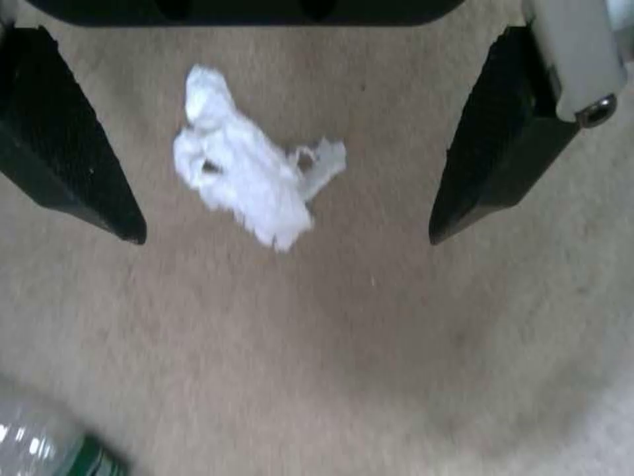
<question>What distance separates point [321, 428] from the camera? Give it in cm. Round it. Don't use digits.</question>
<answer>twenty-six centimetres</answer>
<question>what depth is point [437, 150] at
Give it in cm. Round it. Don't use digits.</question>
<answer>twenty centimetres</answer>
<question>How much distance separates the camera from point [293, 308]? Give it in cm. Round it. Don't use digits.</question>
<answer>twenty-three centimetres</answer>
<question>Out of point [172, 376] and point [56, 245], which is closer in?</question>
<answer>point [56, 245]</answer>
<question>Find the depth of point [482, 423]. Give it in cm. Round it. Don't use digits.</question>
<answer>twenty-eight centimetres</answer>
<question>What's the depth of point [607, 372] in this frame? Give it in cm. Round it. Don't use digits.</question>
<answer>twenty-seven centimetres</answer>
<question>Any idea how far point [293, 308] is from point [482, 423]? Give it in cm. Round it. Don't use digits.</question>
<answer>nineteen centimetres</answer>
